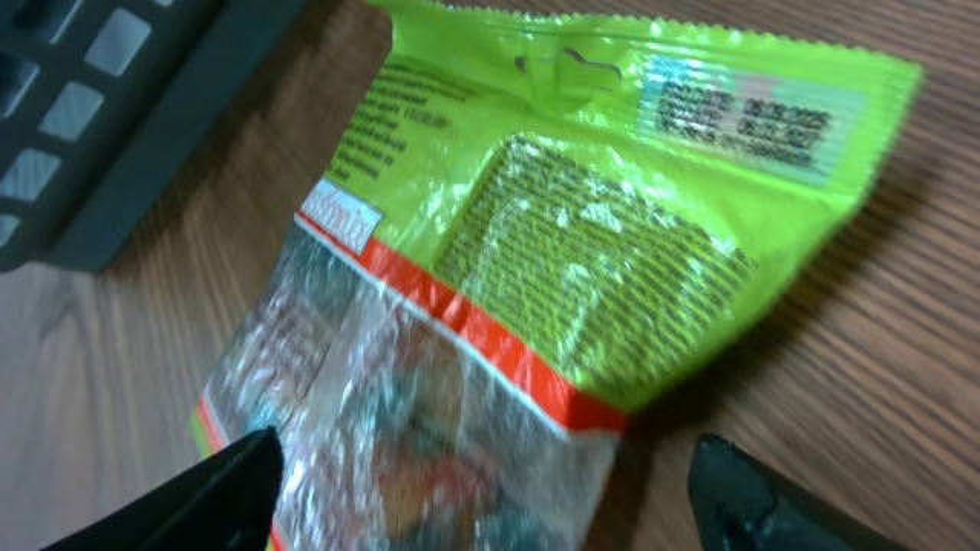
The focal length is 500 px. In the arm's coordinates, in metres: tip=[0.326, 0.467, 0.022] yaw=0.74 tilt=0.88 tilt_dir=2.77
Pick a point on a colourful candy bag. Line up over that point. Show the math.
Colourful candy bag: pixel (597, 175)
Spot straight below the gripper: (502, 456)
Offset right in the image ≈ 0.024 m
Offset up in the image ≈ 0.058 m
Image right, in the arm's axes = (cos(yaw), sin(yaw)) = (cos(0.74), sin(0.74)) = (0.738, 0.674)
Image up, in the arm's axes = (-sin(yaw), cos(yaw)) = (-0.674, 0.738)
Move = offset right × image right + offset up × image up = 0.024 × (0.738, 0.674) + 0.058 × (-0.674, 0.738) = (-0.021, 0.059) m
New position = tip + move = (0.326, 0.467) + (-0.021, 0.059) = (0.305, 0.526) m
Distance to move = √((-0.021)² + 0.059²) = 0.063 m
Lined up already (within 0.02 m)? 0.063 ≥ 0.02, so no
